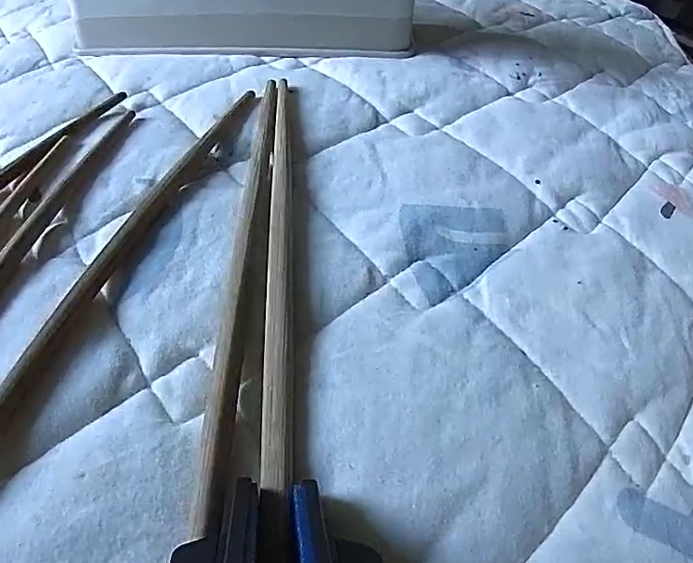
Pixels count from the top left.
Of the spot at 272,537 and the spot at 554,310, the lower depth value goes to the spot at 272,537.
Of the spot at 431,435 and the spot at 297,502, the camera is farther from the spot at 431,435.
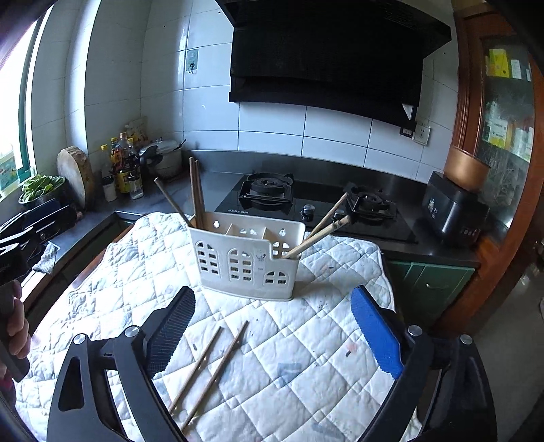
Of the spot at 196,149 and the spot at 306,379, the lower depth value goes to the spot at 306,379.
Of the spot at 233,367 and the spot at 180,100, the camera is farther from the spot at 180,100.
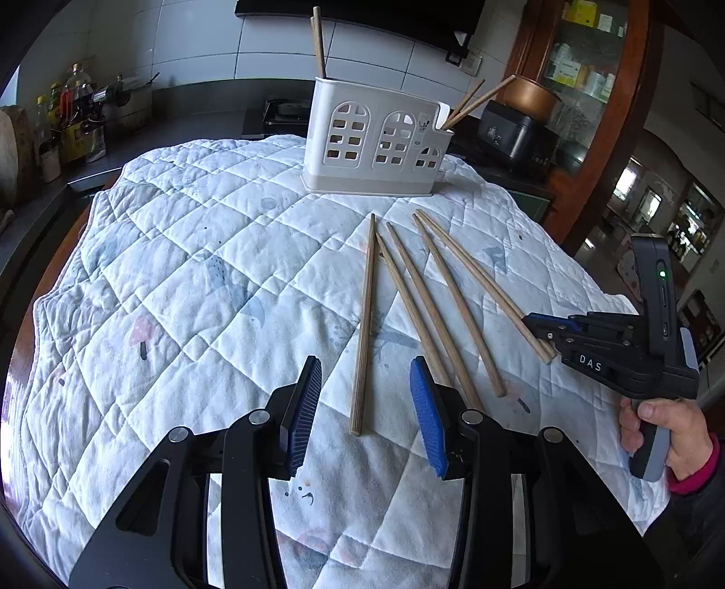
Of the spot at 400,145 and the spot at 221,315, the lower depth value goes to the spot at 221,315.
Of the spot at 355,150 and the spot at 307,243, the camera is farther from the spot at 355,150.
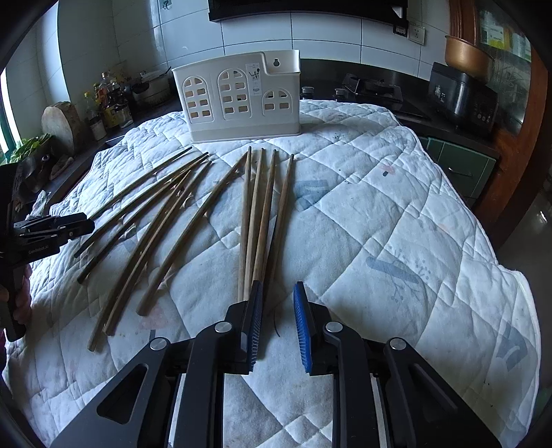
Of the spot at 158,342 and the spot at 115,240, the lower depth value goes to the spot at 158,342.
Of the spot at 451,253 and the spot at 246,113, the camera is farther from the spot at 246,113.
